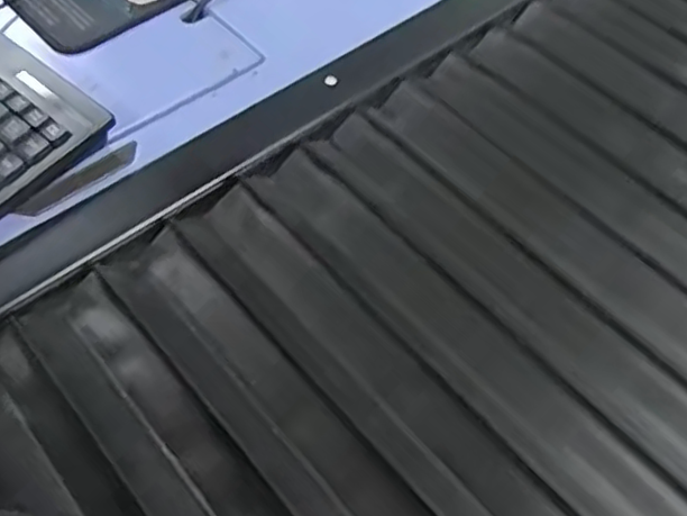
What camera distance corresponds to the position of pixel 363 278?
438mm

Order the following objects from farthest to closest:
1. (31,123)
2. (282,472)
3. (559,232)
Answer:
(559,232)
(31,123)
(282,472)

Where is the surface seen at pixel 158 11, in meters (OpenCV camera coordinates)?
(-0.139, -0.184, 0.524)

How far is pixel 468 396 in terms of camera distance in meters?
0.41

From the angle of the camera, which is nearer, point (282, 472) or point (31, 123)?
point (282, 472)

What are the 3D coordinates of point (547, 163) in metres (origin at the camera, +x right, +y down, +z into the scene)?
(0.131, -0.064, 0.507)

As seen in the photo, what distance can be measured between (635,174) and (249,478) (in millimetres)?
321

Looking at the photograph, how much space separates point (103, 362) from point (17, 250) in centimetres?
8.2

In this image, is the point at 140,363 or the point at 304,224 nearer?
the point at 140,363

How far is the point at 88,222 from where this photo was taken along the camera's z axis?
1.342 feet

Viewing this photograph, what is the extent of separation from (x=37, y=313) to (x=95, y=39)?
21.8cm

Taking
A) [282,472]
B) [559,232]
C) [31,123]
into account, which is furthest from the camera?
[559,232]

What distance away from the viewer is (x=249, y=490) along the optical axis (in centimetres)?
36.6

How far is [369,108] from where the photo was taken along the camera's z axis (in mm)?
501

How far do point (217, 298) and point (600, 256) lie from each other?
237 mm

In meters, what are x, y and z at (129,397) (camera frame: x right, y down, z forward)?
(-0.111, 0.071, 0.377)

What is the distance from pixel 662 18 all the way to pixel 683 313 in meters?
0.26

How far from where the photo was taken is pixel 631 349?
454 mm

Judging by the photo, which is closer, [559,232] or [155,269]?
[155,269]

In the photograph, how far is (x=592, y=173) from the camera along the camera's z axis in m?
0.51

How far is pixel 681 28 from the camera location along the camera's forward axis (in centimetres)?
59.4

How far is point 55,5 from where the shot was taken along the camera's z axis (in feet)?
1.66
